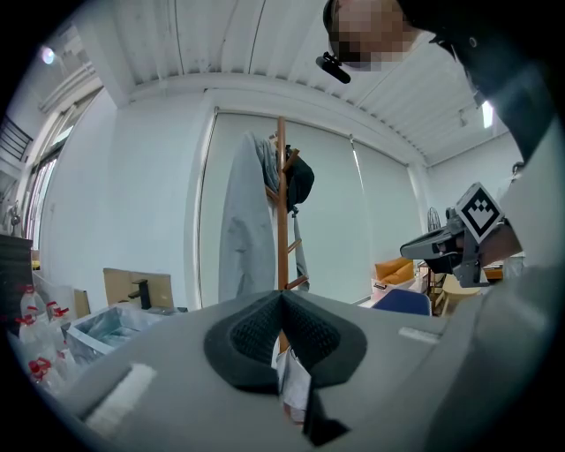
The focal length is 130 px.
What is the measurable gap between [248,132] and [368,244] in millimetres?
1606

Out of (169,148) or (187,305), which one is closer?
(187,305)

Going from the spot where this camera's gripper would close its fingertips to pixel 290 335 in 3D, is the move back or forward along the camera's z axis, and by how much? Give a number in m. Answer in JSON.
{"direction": "back", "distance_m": 0.021}

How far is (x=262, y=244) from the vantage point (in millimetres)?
195

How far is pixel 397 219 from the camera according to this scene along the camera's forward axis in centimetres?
166.5

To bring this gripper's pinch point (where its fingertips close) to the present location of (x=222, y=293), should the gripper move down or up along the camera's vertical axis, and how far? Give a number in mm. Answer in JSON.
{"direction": "down", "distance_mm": 45}

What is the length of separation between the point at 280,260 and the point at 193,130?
1.138 meters

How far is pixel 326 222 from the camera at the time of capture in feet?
4.036

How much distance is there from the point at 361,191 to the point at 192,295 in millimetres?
1931

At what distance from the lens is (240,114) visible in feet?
3.758

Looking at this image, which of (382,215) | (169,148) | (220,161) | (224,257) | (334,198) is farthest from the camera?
(382,215)

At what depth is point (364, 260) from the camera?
1.319m

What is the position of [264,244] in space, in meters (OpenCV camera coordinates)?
(-0.026, 0.029, 0.196)

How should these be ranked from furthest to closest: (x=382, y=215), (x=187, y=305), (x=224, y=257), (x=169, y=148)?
(x=382, y=215), (x=169, y=148), (x=187, y=305), (x=224, y=257)

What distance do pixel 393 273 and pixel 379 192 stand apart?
3.622 ft

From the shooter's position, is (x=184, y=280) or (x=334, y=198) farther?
(x=334, y=198)

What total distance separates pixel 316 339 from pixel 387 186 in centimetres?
240.4

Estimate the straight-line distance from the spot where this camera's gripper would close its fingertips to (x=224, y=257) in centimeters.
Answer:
11.3

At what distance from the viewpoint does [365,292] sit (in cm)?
127.5

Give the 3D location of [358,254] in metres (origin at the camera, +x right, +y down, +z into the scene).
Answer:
(0.826, 0.322, 1.307)

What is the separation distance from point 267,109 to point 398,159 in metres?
2.605

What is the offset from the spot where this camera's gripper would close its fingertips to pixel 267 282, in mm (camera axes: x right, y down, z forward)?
(-30, 32, 79)

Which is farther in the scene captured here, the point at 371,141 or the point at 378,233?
the point at 371,141

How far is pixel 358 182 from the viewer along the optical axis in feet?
4.881

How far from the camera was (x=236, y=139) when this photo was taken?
1.075m

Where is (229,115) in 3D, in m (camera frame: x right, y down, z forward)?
(-0.552, -1.146, 1.108)

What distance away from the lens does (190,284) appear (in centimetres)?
68.6
